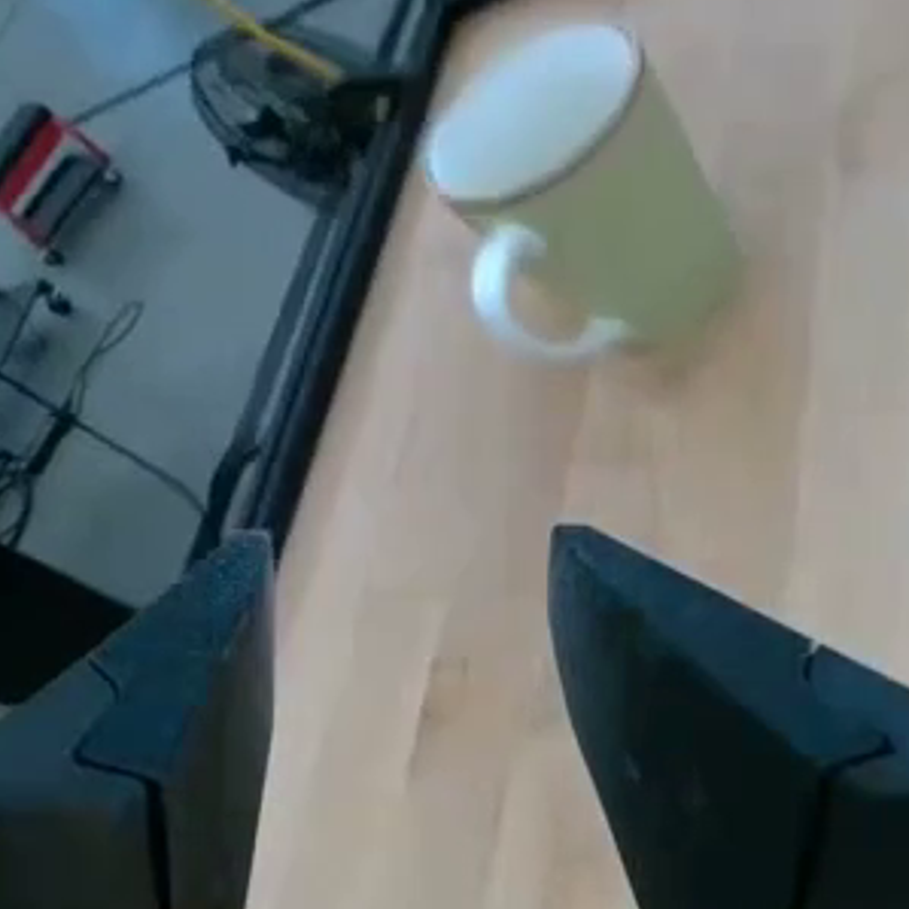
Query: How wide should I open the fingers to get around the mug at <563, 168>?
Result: 9.1 cm
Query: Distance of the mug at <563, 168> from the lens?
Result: 34.8 cm
